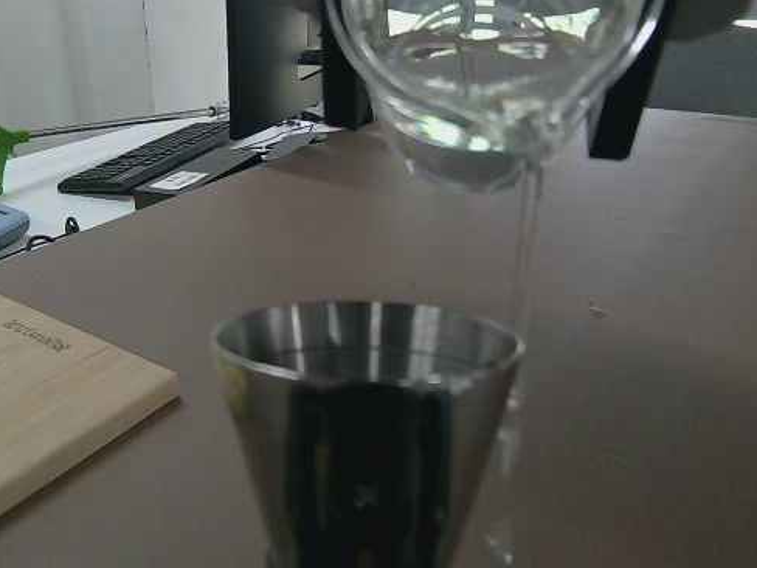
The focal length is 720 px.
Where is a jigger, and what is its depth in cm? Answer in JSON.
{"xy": [369, 404], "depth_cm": 9.1}
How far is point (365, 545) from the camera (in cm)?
10.0
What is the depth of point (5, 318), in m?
0.538
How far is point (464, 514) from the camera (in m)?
0.105
